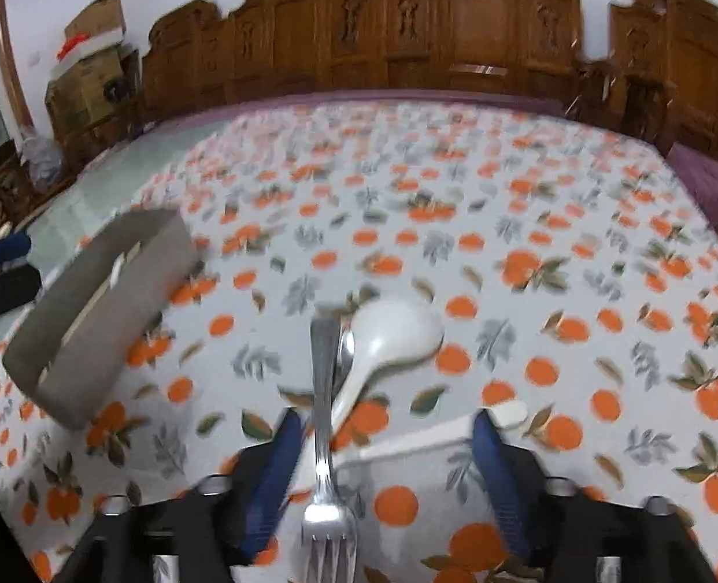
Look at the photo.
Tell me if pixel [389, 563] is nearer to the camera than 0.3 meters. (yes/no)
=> yes
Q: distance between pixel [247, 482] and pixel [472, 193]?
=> Looks like 33 centimeters.
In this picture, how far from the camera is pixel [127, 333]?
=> Roughly 24 centimeters from the viewpoint.
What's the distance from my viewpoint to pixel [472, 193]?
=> That's 33 centimeters.
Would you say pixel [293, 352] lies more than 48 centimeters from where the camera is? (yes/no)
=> no
